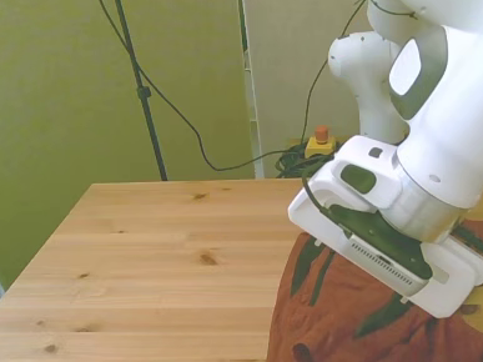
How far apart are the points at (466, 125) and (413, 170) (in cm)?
5.9
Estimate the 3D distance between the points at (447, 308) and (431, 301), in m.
0.017
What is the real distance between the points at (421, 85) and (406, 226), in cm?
12.2
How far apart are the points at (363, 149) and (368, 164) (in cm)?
2.9
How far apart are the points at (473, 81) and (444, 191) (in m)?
0.090
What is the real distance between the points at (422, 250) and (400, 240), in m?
0.028
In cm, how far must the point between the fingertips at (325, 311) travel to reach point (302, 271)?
6.5
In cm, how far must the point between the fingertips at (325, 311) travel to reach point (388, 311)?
8.1
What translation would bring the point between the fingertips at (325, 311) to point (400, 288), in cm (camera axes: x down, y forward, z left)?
-3.7, -7.2, -7.4
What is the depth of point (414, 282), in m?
0.492
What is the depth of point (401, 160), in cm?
42.9
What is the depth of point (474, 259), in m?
0.474
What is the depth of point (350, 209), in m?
0.480
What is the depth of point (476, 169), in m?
0.395
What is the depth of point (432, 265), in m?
0.479
